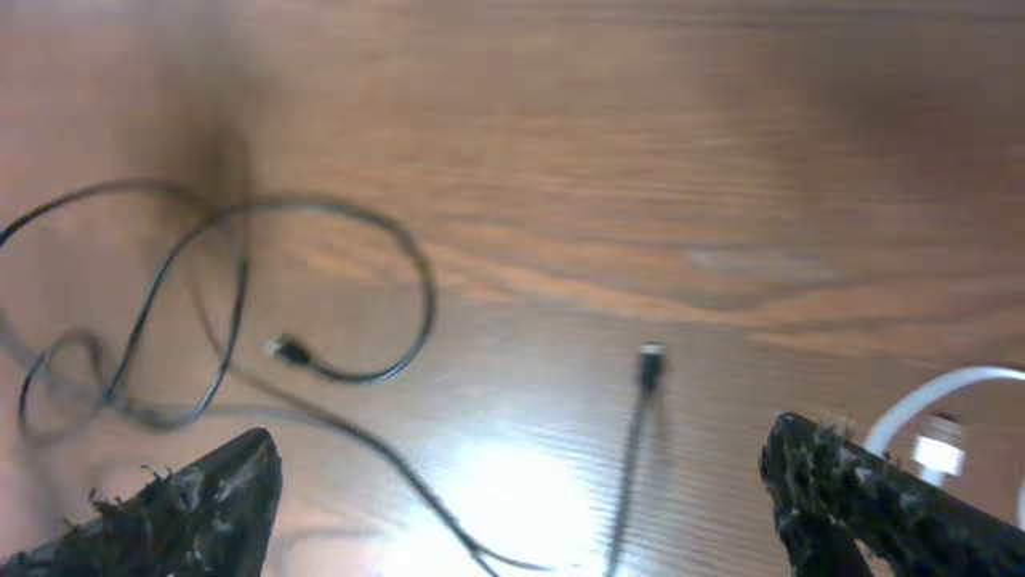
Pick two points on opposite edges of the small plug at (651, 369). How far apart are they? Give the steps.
True size: about 3.0 cm
Opposite edges: (649, 392), (654, 344)
Apparent size = sqrt((654 - 649)^2 + (392 - 344)^2) = 48 px
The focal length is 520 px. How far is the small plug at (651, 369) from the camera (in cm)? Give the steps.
Distance from the camera = focal length * true size / apparent size = 520 * 3.0 / 48 = 32.5 cm
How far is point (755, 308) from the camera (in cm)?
30.6
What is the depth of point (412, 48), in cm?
39.6
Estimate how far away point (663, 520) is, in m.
0.311
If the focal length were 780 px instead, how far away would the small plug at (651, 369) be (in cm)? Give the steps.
Distance from the camera = focal length * true size / apparent size = 780 * 3.0 / 48 = 48.8 cm
